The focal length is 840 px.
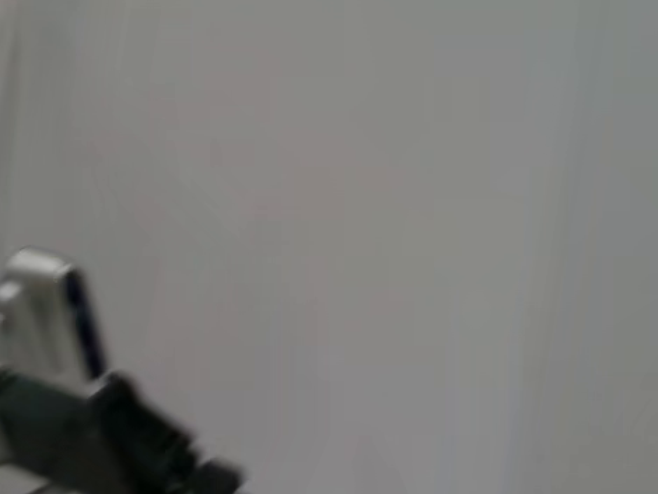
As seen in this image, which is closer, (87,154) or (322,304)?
(322,304)

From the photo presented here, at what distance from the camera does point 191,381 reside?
891mm

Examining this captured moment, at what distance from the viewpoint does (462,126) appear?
0.70 meters

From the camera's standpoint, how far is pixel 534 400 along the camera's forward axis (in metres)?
0.60

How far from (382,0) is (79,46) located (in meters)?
0.68

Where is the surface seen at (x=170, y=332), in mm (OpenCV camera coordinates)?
(-175, 94, 943)

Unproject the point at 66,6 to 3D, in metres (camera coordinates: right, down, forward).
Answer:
(-0.430, -0.395, 1.410)

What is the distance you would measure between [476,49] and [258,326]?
335mm

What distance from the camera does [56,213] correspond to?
1237 mm

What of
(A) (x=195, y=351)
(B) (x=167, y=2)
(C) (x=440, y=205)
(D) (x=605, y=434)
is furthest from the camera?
(B) (x=167, y=2)

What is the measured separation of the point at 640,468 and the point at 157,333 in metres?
0.58

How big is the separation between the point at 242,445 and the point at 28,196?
69.5cm

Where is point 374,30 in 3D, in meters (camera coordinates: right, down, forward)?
(0.044, -0.208, 0.810)

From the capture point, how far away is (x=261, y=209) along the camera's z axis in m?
0.87

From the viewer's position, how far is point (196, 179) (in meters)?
0.98

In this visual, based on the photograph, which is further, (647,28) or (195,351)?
(195,351)

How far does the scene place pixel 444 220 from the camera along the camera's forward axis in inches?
27.27

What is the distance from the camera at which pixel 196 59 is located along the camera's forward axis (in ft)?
3.43

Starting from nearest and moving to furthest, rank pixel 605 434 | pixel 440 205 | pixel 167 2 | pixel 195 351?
1. pixel 605 434
2. pixel 440 205
3. pixel 195 351
4. pixel 167 2

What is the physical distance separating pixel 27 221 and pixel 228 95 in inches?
19.53

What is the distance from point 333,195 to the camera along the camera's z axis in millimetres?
797

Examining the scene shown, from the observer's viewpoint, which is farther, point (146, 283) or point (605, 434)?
point (146, 283)

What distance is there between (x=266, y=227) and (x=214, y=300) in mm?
101
